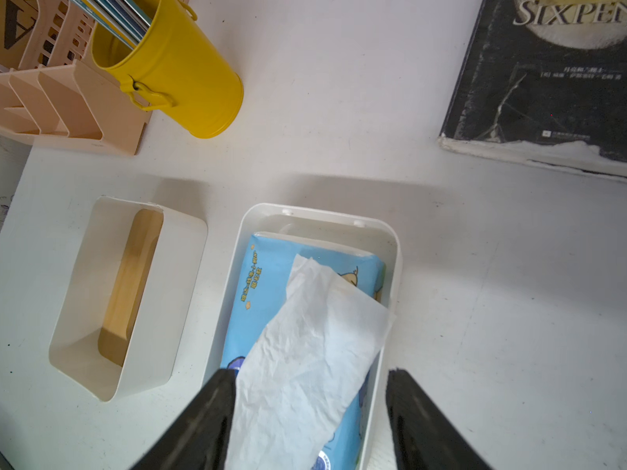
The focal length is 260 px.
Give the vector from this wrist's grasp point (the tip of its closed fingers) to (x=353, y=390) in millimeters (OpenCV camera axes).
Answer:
(25, 34, 59)

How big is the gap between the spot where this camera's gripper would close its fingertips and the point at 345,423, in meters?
0.083

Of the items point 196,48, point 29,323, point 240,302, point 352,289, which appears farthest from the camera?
point 29,323

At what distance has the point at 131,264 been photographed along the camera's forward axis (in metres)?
0.322

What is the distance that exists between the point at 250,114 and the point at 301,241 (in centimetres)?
19.5

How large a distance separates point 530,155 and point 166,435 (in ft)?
0.828

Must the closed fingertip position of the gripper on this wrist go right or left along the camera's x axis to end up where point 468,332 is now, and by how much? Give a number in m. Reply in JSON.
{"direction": "right", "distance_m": 0.115}

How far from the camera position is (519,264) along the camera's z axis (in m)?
0.194

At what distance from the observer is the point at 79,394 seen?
0.322 metres

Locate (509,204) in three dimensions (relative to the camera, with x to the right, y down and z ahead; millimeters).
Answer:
(148, -22, 204)

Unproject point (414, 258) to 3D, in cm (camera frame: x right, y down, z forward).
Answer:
(8.2, 1.8, 21.9)

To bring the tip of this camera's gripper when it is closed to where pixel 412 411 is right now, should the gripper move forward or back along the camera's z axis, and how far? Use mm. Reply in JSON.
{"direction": "back", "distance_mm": 18}

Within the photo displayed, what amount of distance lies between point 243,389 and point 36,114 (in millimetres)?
499

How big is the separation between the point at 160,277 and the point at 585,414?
1.093 feet

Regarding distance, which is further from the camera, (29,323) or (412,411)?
(29,323)

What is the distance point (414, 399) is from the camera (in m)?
0.078

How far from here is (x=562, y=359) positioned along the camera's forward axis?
0.579ft

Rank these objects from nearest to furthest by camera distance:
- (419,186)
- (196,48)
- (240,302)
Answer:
(240,302), (419,186), (196,48)

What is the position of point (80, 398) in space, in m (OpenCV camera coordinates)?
(-0.291, 0.189, 0.321)

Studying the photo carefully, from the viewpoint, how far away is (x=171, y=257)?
0.853ft

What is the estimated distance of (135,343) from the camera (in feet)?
0.774

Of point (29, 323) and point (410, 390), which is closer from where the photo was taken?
point (410, 390)

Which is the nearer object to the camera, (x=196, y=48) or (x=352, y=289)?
(x=352, y=289)

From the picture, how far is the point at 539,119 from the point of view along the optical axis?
189 mm

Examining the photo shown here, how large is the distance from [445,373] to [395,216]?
117 millimetres

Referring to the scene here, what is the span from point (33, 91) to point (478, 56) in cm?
56.6

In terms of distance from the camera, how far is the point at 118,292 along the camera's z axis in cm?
32.0
